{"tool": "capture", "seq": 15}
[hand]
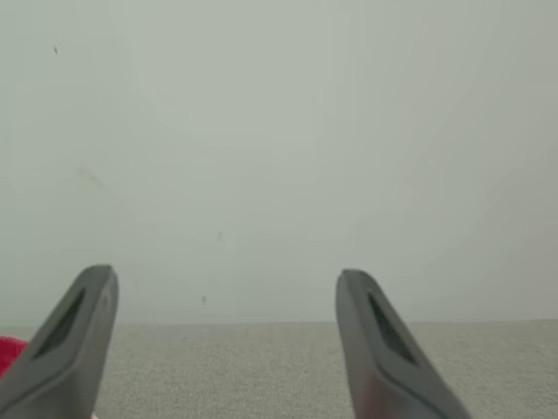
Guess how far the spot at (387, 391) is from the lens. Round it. 8 cm
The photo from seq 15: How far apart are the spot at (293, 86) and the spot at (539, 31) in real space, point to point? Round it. 26 cm
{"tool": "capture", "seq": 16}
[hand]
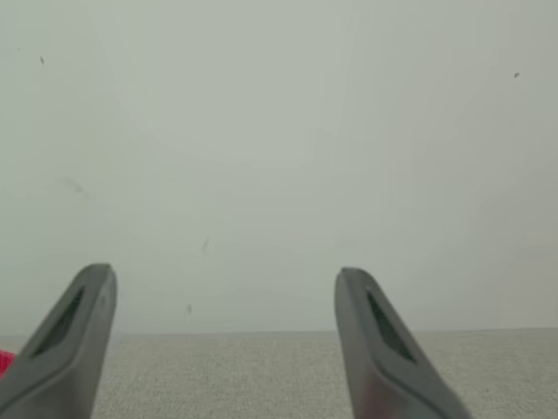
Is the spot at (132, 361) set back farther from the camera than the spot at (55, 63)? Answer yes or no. no
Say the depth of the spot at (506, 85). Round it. 64 cm
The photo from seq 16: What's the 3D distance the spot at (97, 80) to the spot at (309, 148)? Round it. 26 cm
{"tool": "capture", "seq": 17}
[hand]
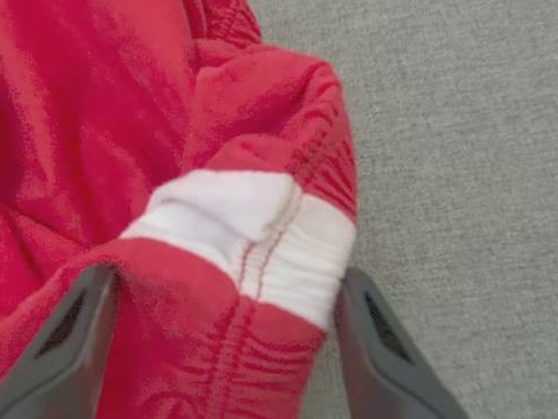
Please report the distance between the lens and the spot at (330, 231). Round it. 11 cm
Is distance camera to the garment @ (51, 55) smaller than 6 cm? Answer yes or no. no
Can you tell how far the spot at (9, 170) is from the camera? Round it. 14 cm
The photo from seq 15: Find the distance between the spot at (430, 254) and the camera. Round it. 70 cm
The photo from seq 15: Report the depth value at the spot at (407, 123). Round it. 65 cm
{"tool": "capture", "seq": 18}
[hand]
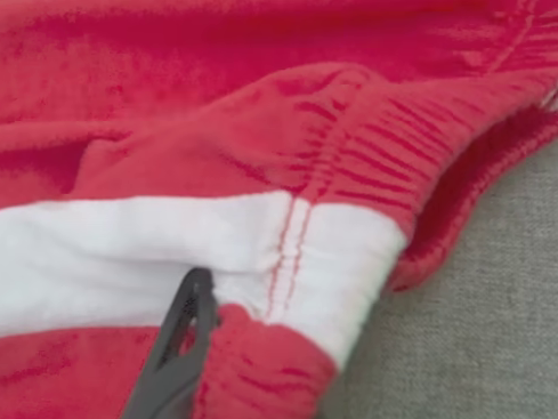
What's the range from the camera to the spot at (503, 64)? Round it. 13 cm
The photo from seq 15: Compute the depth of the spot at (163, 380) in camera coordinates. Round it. 37 cm
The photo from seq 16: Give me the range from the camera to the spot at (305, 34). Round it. 62 cm
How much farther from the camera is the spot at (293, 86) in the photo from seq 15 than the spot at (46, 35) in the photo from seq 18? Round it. 51 cm
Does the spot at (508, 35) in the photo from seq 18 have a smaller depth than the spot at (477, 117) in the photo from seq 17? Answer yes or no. yes
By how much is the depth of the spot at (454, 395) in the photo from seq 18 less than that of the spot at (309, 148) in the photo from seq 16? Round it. 54 cm
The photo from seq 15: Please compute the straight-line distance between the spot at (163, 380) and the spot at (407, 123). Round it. 41 cm
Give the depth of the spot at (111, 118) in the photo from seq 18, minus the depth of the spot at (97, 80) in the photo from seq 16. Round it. -51 cm
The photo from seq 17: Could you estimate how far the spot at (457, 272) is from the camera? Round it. 14 cm
